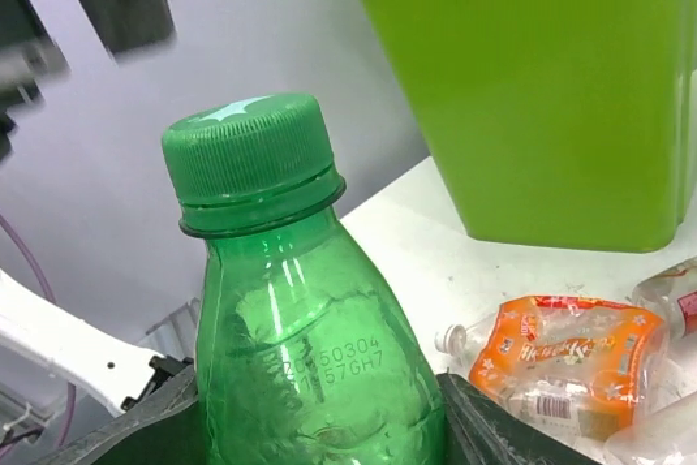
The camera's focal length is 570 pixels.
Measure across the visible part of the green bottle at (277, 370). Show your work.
Actual size ≈ 4.5 cm
Edges: (198, 382), (420, 350)
Size in the image = √((420 − 198)² + (382 − 350)²) = 224 px
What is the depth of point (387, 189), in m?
0.828
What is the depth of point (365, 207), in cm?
82.3
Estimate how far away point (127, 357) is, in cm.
52.5
